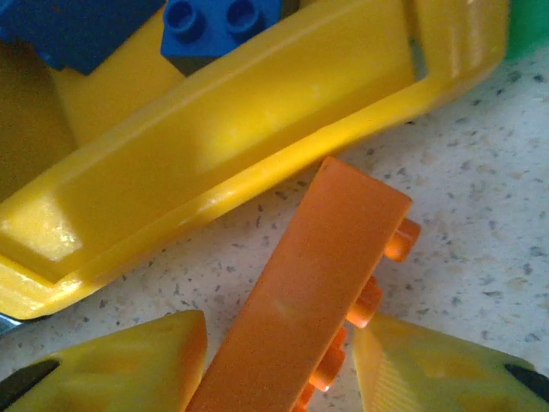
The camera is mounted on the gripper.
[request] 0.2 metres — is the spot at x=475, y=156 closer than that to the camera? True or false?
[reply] true
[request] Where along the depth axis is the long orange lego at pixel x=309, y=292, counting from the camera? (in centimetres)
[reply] It's about 6.8 centimetres away.
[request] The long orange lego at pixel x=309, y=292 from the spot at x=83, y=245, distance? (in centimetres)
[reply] approx 4.9 centimetres
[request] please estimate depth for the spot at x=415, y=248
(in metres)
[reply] 0.092 metres or so.
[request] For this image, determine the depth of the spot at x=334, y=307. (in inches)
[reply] It's about 2.7 inches away.
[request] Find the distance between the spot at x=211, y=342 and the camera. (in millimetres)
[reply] Roughly 104 millimetres.
